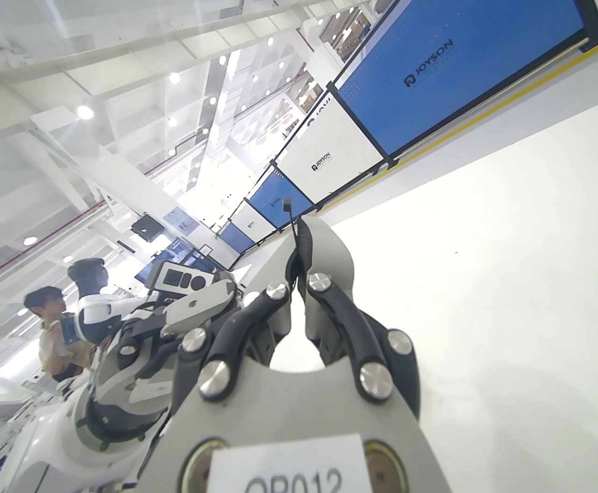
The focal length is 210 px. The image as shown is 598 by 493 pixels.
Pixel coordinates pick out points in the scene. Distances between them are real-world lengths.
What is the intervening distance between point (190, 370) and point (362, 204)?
1.90m

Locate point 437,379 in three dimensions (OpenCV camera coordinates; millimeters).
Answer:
(122, 146, 205)

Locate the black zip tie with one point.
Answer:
(286,205)

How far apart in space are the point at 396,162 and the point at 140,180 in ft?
12.46

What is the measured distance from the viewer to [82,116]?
270.4 cm

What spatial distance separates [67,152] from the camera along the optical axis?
277.2cm

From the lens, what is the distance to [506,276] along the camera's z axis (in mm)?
221

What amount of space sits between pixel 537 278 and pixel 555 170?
0.536ft

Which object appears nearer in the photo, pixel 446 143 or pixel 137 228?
pixel 446 143

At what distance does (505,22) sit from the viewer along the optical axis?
1228 millimetres

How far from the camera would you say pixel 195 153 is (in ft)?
16.29

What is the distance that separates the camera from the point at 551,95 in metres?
1.17

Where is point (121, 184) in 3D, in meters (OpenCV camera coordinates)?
(-2.930, -0.718, 3.167)

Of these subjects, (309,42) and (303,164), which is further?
(309,42)

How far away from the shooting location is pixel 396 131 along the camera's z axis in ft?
6.05

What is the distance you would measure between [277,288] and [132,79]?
4.19 metres

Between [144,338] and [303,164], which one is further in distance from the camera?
[303,164]

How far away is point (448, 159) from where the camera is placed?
1.42 m
